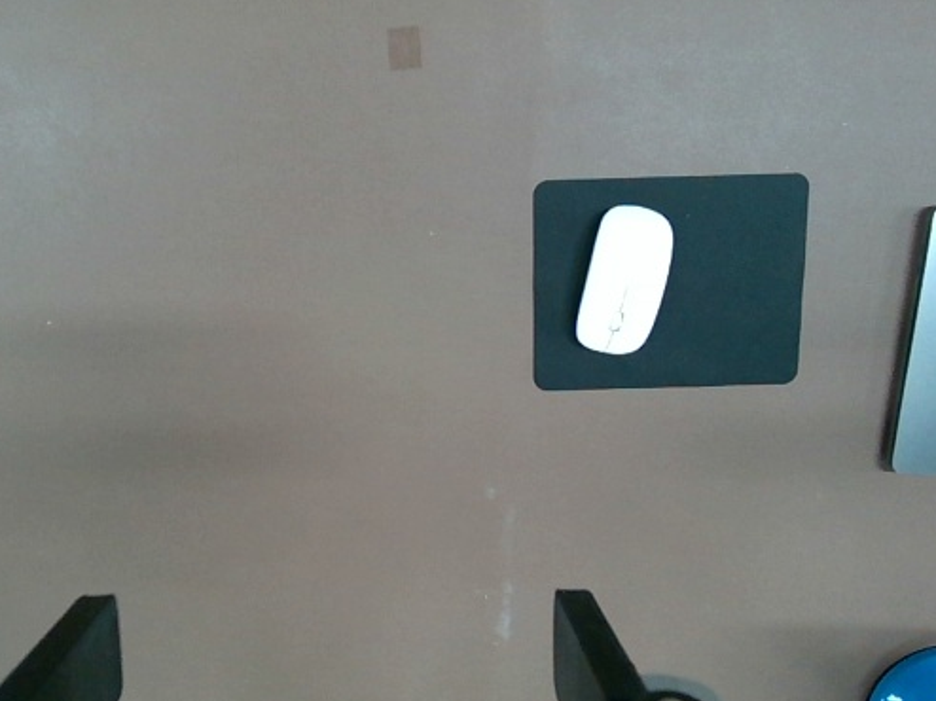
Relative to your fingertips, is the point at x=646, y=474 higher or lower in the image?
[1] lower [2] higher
2
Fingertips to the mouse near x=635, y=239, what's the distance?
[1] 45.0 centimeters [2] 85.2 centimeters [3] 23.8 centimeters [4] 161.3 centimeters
1
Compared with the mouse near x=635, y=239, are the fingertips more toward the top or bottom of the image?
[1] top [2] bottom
2
